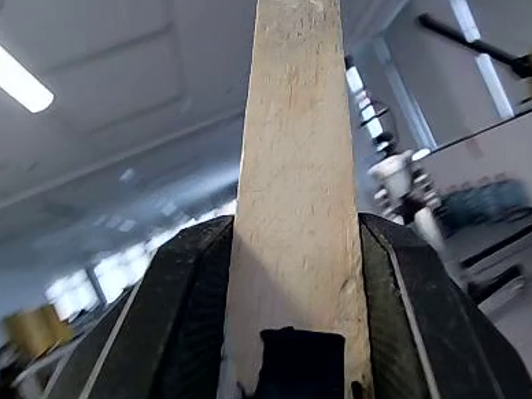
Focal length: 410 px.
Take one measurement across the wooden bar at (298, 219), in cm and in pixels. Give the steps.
Real size ≈ 2.7 cm
Opposite edges: (234, 225), (357, 215)
Size in the image = √((357 − 234)² + (225 − 215)²) = 123 px
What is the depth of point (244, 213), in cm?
9.0
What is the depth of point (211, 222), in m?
0.087
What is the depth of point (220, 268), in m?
0.079
